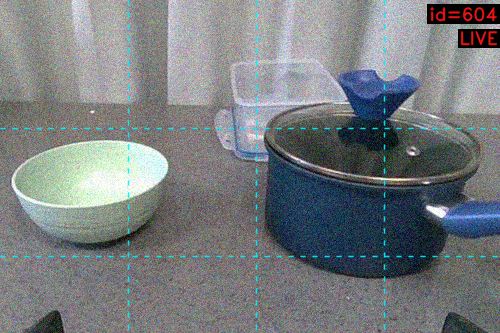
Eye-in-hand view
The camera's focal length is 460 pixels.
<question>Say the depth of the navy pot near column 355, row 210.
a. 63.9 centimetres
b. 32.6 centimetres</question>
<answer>b</answer>
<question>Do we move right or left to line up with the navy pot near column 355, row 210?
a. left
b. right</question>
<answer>b</answer>
